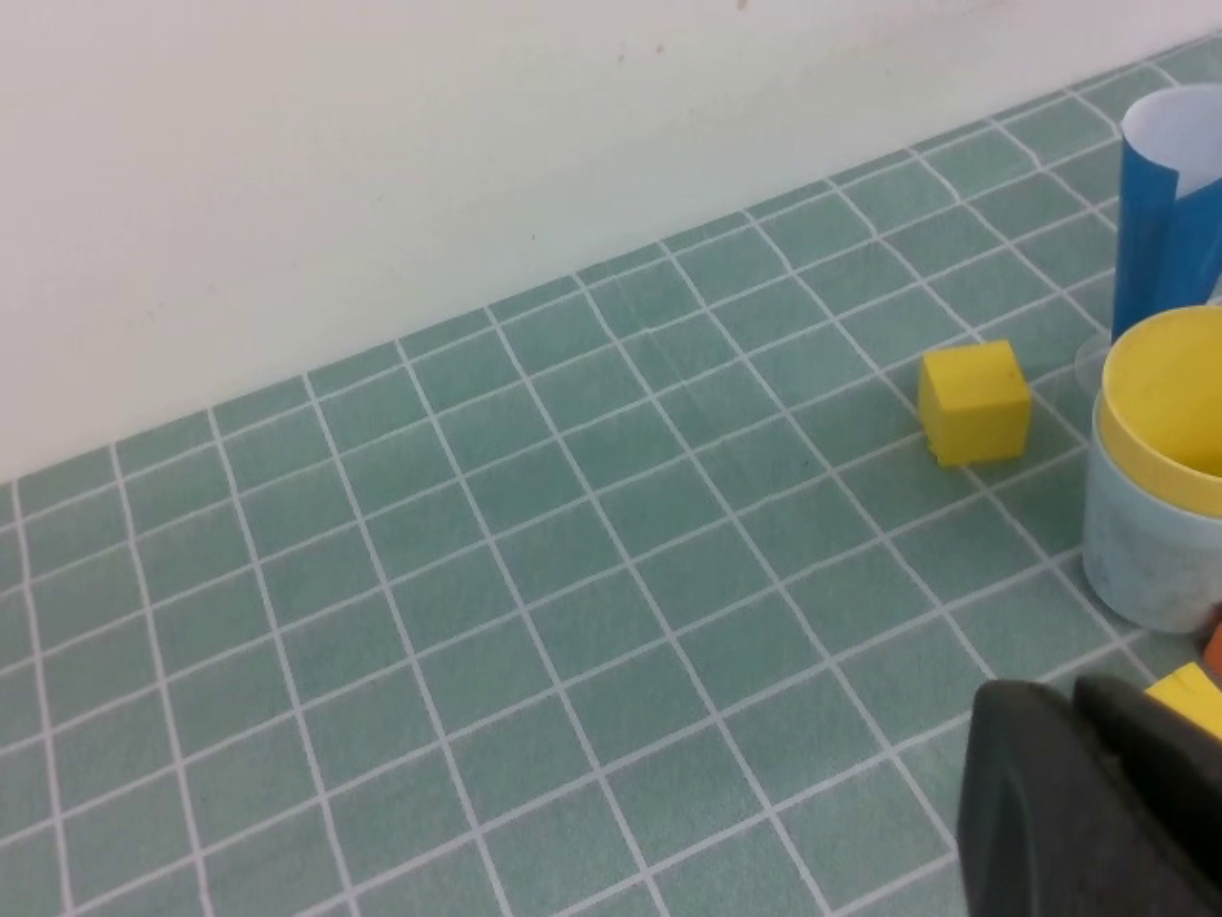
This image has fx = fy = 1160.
[INFO] true width of the yellow cube at <974, 402>: 48 mm
[INFO] lens-to-yellow cup at <1159, 396> distance: 409 mm
[INFO] the yellow cube at <974, 402> camera distance: 470 mm
